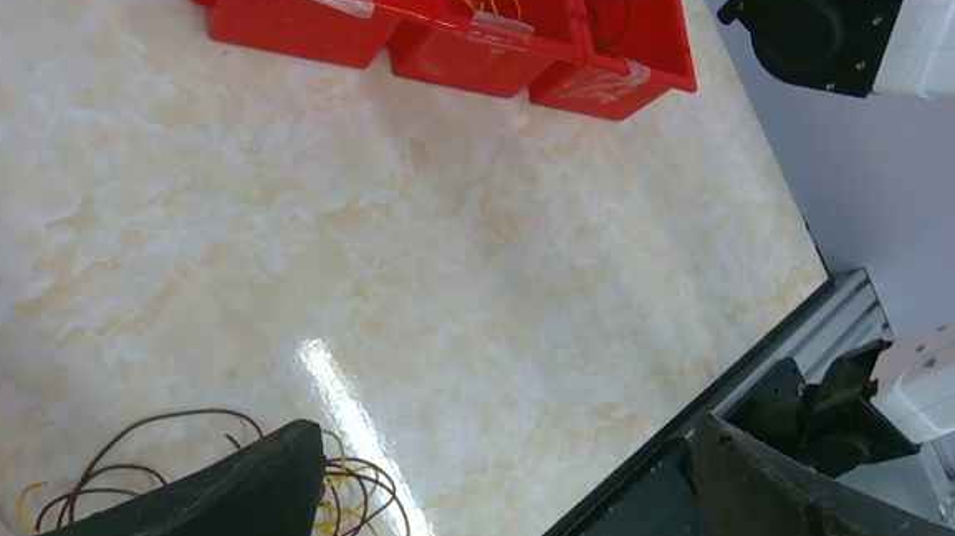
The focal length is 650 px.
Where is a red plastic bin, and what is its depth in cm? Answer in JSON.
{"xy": [323, 10], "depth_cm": 36.5}
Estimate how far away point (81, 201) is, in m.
0.335
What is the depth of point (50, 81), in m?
0.337
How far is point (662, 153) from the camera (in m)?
0.604
